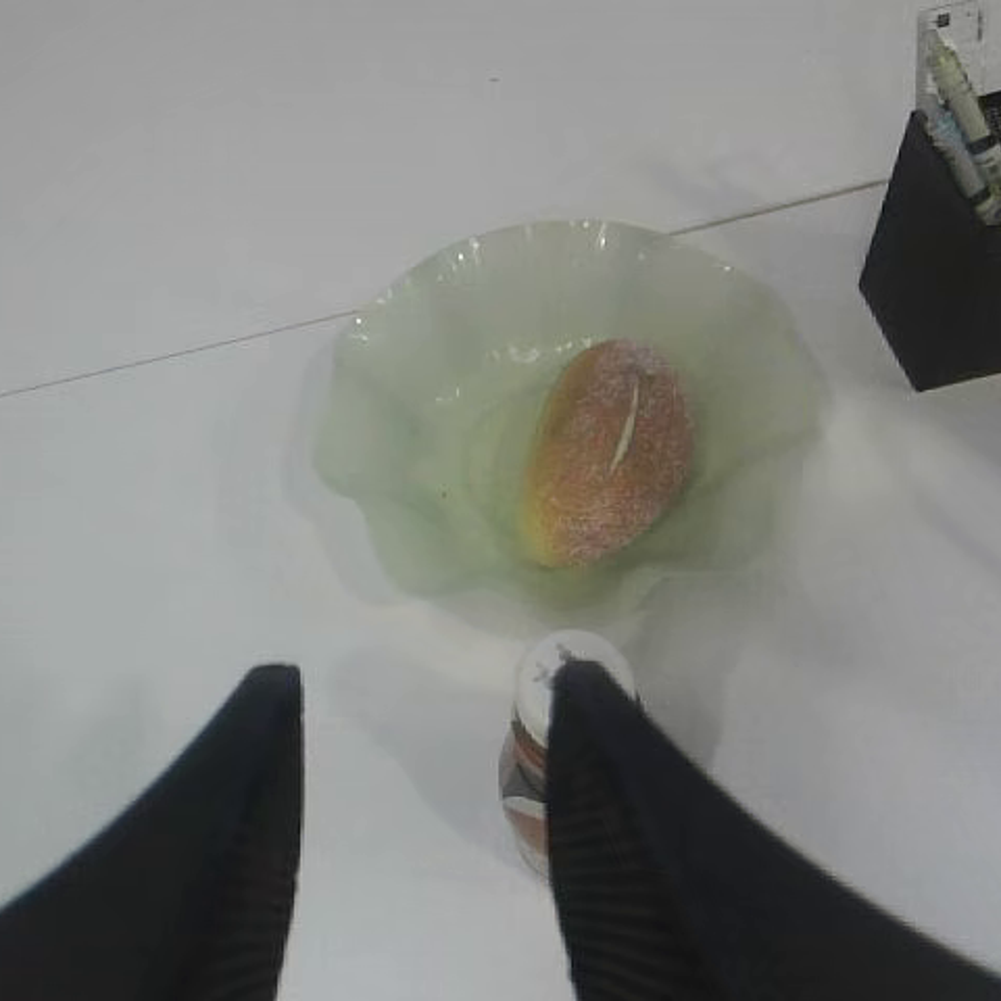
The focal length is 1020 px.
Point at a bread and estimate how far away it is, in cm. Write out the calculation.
Position in the image: (609, 447)
Edges: (577, 566), (646, 349)
Apparent size = sqrt((646 - 577)^2 + (566 - 349)^2) = 228 px
True size: about 10.2 cm
Distance = focal length * true size / apparent size = 1020 * 10.2 / 228 = 45.6 cm
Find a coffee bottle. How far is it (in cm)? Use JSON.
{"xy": [528, 826], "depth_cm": 33.1}
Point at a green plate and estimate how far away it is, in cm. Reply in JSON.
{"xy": [403, 447], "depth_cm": 49.8}
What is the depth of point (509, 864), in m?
0.407
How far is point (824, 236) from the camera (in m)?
0.548
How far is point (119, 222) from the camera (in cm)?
65.0
